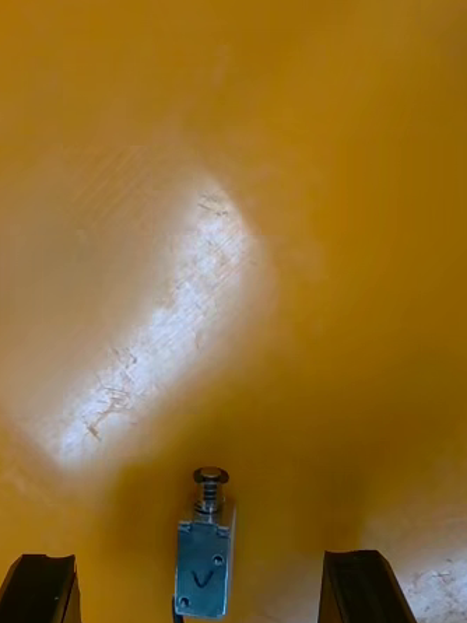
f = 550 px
Question: Checking: how far is the spot at pixel (x=179, y=38) from my camera right now?
Answer: Its depth is about 98mm.

Question: How far does the camera sit from the spot at pixel (x=218, y=531)?
Answer: Roughly 105mm.

Question: In three-dimensional space, how far apart are the spot at pixel (x=224, y=289) and the spot at pixel (x=394, y=371)?
Answer: roughly 36mm

Question: Distance of the spot at pixel (x=218, y=531) relative to the spot at pixel (x=109, y=538)?
Answer: roughly 31mm

Question: Checking: how far is the spot at pixel (x=192, y=252) from my camera right now?
Answer: Close to 106mm.

Question: At what distance from the camera does the spot at pixel (x=394, y=371) appear?
Answer: 105mm, roughly.

Question: How far from the camera would you say the spot at pixel (x=224, y=289) is?
Answer: Close to 106mm.

